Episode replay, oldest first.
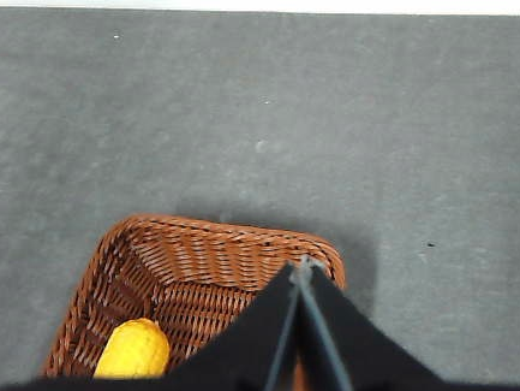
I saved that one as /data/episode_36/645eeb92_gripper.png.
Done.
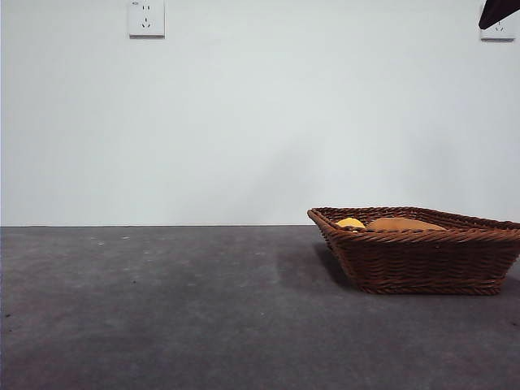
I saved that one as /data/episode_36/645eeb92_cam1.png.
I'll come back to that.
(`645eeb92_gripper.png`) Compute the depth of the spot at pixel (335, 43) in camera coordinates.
The spot at pixel (335, 43) appears at a camera distance of 59.1 centimeters.
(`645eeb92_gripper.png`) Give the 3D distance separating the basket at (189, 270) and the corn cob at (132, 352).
The Euclidean distance from the basket at (189, 270) to the corn cob at (132, 352) measures 8.4 centimeters.
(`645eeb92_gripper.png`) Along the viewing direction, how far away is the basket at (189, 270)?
The distance between the camera and the basket at (189, 270) comes out to 45.4 centimeters.
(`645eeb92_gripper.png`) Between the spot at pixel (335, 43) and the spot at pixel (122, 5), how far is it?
The estimated distance from the spot at pixel (335, 43) to the spot at pixel (122, 5) is 27.5 centimeters.
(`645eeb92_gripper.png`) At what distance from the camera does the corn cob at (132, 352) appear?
In camera coordinates, the corn cob at (132, 352) has a depth of 39.1 centimeters.
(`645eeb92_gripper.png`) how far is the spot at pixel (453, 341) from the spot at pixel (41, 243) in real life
The spot at pixel (41, 243) and the spot at pixel (453, 341) sit about 36.9 centimeters from each other.
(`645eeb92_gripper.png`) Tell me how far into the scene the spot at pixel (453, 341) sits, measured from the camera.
Along the camera's viewing axis, the spot at pixel (453, 341) is 41.2 centimeters out.
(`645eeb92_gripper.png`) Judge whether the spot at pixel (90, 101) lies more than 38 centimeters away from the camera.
Yes
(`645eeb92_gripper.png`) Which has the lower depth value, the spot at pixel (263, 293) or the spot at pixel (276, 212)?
Comparing how far the spot at pixel (263, 293) and the spot at pixel (276, 212) are from the camera, the nearer is the spot at pixel (263, 293).
